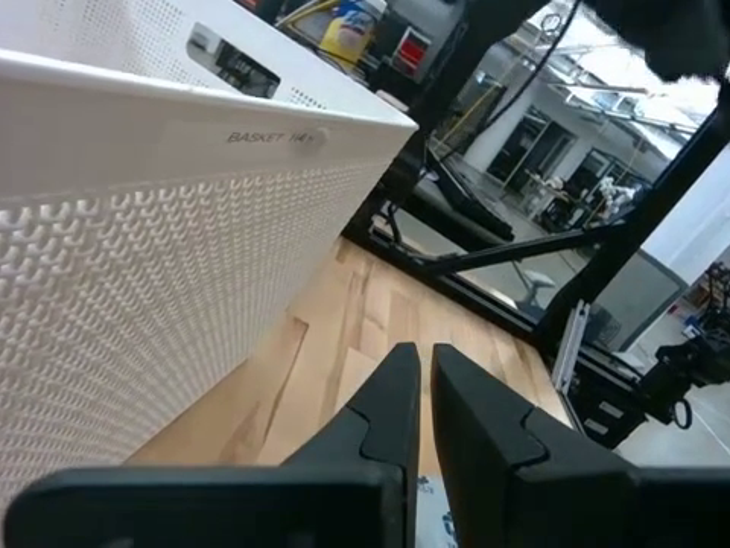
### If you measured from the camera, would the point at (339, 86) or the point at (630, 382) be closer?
The point at (339, 86).

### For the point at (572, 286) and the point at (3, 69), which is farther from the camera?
The point at (572, 286).

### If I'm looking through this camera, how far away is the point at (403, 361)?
Approx. 93 mm.

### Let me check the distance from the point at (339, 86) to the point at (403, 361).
Approx. 295 mm.

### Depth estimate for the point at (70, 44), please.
Approx. 396 mm.

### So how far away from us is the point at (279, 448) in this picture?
Approx. 342 mm.

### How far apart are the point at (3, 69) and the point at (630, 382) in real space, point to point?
Approx. 1051 mm.

